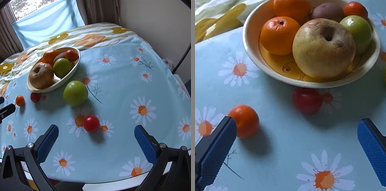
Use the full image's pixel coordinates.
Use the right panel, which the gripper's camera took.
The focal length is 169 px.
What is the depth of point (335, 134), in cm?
18.4
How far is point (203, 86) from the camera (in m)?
0.214
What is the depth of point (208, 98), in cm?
20.5
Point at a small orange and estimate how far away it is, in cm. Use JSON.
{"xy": [245, 121], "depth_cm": 16.2}
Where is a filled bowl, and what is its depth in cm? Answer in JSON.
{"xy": [255, 54], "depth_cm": 21.3}
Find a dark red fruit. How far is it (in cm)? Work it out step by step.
Pixel: (307, 100)
Opposite edges: (292, 99), (322, 103)
Apparent span = √((322 − 292)² + (103 − 99)²) = 30 px
Actual span ≈ 3.4 cm
Distance from the camera = focal length × actual span / apparent span = 169 × 3.4 / 30 = 19.2 cm
